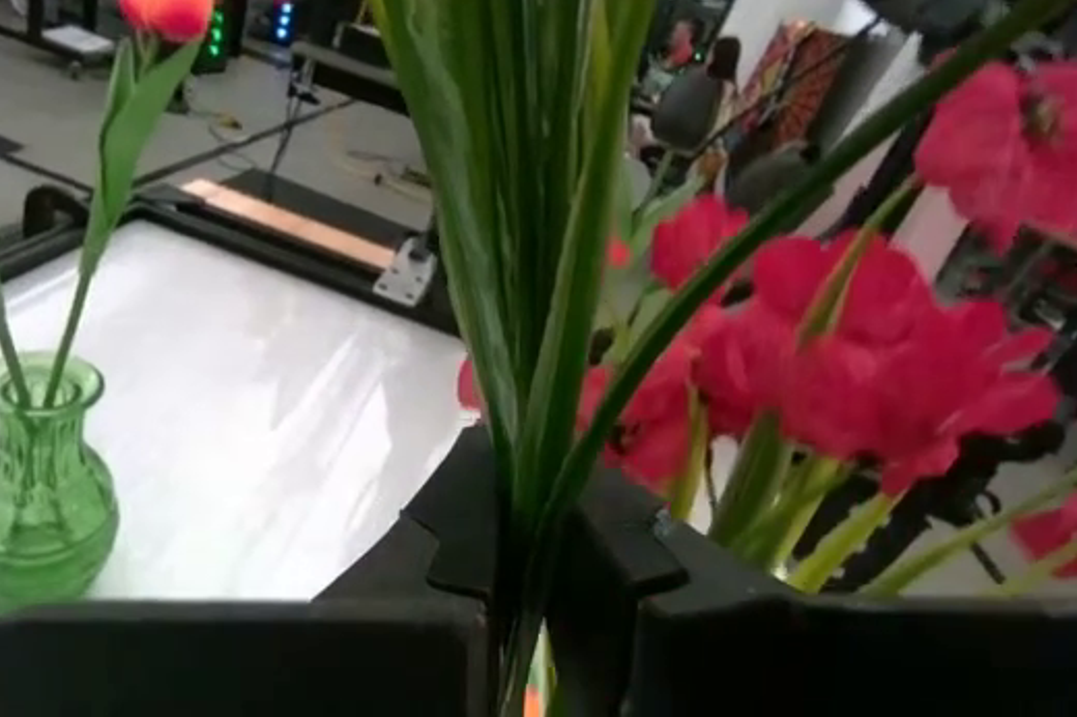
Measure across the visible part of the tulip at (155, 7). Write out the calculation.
True size ≈ 3.5 cm
Edge pixels: (121, 7), (212, 7)
Apparent size = 212 - 121 = 91 px
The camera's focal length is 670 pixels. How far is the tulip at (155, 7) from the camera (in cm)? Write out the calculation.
Distance from the camera = focal length × true size / apparent size = 670 × 3.5 / 91 = 25.8 cm
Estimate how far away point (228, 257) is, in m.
0.752
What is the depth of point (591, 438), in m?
0.084
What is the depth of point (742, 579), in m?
0.060
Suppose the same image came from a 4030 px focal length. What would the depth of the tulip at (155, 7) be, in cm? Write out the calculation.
Distance from the camera = focal length × true size / apparent size = 4030 × 3.5 / 91 = 155.0 cm
